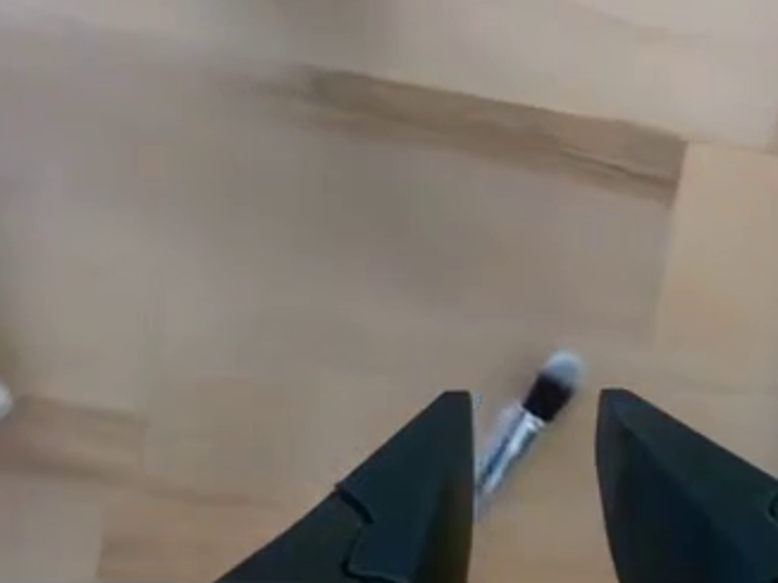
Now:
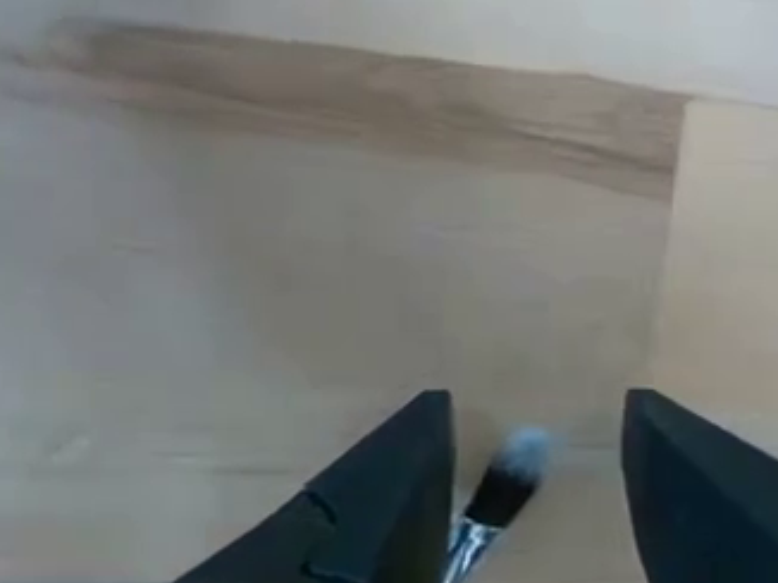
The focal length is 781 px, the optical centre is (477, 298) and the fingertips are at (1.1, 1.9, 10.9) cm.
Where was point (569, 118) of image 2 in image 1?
[605, 147]
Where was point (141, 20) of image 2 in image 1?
[344, 70]
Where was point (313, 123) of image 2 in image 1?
[441, 138]
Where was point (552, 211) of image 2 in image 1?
[591, 208]
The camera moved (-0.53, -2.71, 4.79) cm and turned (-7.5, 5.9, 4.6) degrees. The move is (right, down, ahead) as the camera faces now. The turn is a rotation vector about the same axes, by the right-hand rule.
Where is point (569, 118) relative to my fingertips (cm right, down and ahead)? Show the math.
Same point in image 1: (605, 147)
Lens distortion: small
With the camera's turn undone = (605, 147) rotated by (7.5, -5.9, -4.6) degrees = (510, 33)
Parallax in y = 33 − 118 = -85 px
Pixels from centre = 33 − 298 = -265 px
Depth = (focal length × move down − pixels from centre × move ahead) ÷ parallax = (781 × (-2.71) − (-265) × 4.79) ÷ (-85) = (-2116.51 − (-1269.35)) ÷ (-85) = -847.16 ÷ (-85) = 10.0 cm
Right of the camera = (x − centre x) × depth ÷ focal length = (569 − 477) × 10.0 ÷ 781 = 1.2 cm
Down from the camera = (y − centre y) × depth ÷ focal length = (118 − 298) × 10.0 ÷ 781 = -2.3 cm
From the fingertips = (right, down, depth) − fingertips = (1.2, -2.3, 10.0) − (1.1, 1.9, 10.9) = (0.1, -4.2, -0.9) cm
Between the fingers? no
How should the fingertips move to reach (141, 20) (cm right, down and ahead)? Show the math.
Same point in image 1: (344, 70)
Lens distortion: small
With the camera's turn undone = (344, 70) rotated by (7.5, -5.9, -4.6) degrees = (227, -38)
Parallax in x = 227 − 141 = 86 px
Pixels from centre = 227 − 477 = -250 px
Depth = (focal length × move right − pixels from centre × move ahead) ÷ parallax = (781 × (-0.53) − (-250) × 4.79) ÷ 86 = (-413.93 − (-1197.5)) ÷ 86 = 783.57 ÷ 86 = 9.1 cm
Right of the camera = (x − centre x) × depth ÷ focal length = (141 − 477) × 9.1 ÷ 781 = -3.9 cm
Down from the camera = (y − centre y) × depth ÷ focal length = (20 − 298) × 9.1 ÷ 781 = -3.2 cm
From the fingertips = (right, down, depth) − fingertips = (-3.9, -3.2, 9.1) − (1.1, 1.9, 10.9) = (-5.0, -5.1, -1.8) cm
Between the fingers? no
